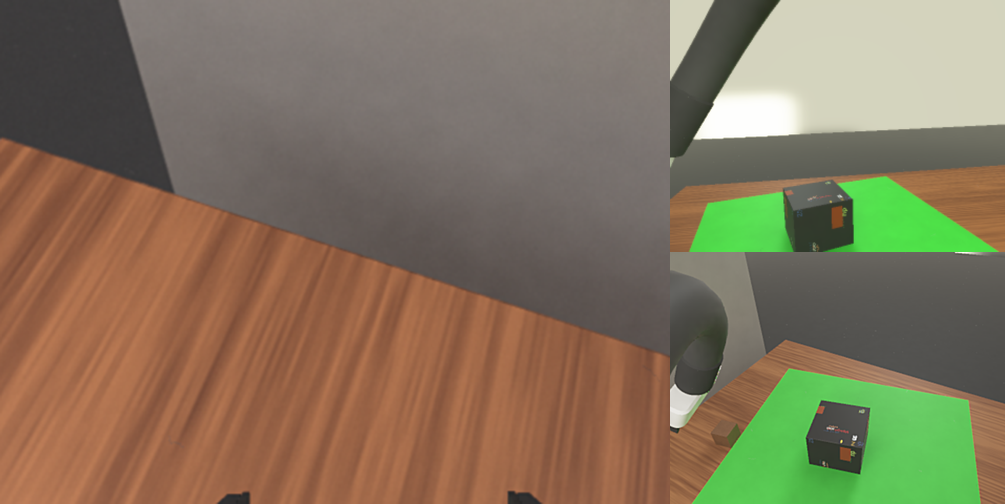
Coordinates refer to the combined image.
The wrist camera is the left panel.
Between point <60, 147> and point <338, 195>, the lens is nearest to point <338, 195>.
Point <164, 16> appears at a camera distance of 36.9 cm.
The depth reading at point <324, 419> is 24.1 cm.
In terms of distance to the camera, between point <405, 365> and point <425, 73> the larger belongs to point <425, 73>.
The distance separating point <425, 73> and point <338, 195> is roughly 14.7 cm.
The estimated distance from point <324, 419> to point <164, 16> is 25.6 cm.
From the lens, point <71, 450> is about 23.1 cm away.
